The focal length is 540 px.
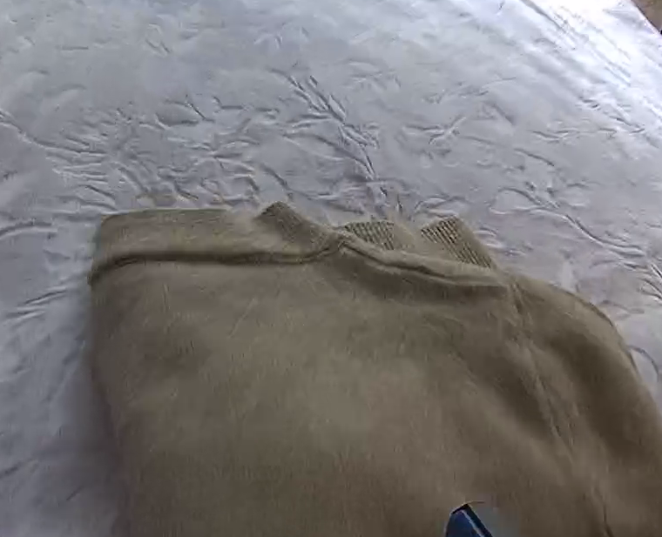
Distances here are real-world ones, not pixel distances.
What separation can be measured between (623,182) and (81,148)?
39.9 centimetres

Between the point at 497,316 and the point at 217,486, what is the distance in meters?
0.132

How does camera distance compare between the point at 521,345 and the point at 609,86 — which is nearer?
the point at 521,345

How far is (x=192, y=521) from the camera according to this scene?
0.137 metres

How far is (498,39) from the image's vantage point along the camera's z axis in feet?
1.613

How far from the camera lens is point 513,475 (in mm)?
173

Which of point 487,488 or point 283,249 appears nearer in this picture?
point 487,488

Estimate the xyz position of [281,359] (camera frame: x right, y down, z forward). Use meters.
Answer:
(-0.017, 0.031, 0.180)

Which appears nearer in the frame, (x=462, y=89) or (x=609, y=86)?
(x=462, y=89)

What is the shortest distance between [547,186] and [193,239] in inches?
10.10

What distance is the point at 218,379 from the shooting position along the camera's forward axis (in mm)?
168

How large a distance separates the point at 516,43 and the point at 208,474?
0.518 m

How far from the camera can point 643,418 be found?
0.191 m

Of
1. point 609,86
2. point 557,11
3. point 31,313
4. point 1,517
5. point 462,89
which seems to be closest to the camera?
point 1,517

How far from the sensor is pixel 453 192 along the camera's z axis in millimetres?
314

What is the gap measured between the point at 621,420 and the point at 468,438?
2.94 inches

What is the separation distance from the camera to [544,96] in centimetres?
44.0

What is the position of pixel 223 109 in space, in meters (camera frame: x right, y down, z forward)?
(-0.058, -0.093, 0.295)

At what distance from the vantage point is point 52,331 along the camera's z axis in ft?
0.616

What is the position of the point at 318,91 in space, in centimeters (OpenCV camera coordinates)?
(-0.4, -11.3, 33.2)

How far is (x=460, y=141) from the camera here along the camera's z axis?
1.149 feet

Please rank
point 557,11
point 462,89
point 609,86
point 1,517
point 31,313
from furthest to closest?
1. point 557,11
2. point 609,86
3. point 462,89
4. point 31,313
5. point 1,517

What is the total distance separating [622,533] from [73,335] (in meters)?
0.227
